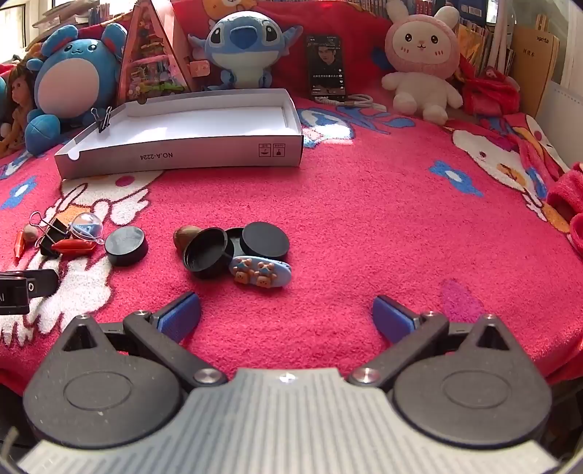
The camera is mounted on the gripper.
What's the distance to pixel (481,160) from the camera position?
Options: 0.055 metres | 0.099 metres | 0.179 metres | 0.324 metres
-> 0.324 metres
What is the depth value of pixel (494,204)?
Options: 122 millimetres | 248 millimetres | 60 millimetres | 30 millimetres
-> 248 millimetres
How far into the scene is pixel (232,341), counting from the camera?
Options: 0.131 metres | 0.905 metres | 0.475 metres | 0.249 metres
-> 0.131 metres
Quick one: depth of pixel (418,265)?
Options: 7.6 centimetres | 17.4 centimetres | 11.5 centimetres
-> 17.4 centimetres
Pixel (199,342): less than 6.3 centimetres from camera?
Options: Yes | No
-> No
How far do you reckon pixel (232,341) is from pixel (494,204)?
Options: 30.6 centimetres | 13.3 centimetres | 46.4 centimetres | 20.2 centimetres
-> 30.6 centimetres
